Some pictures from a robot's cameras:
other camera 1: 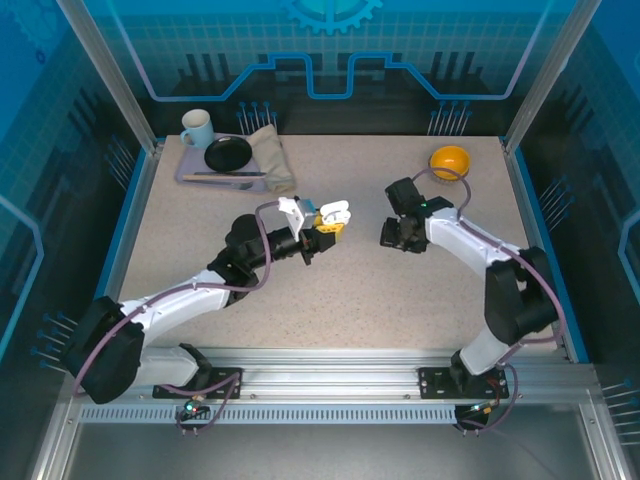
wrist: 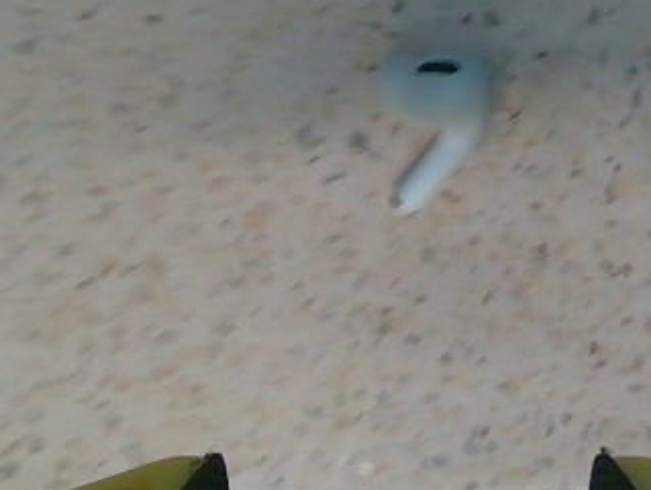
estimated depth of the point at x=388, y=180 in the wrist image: 15.8 cm
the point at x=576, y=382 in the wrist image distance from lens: 15.9 cm
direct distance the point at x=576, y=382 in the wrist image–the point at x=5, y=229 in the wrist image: 12.5 cm
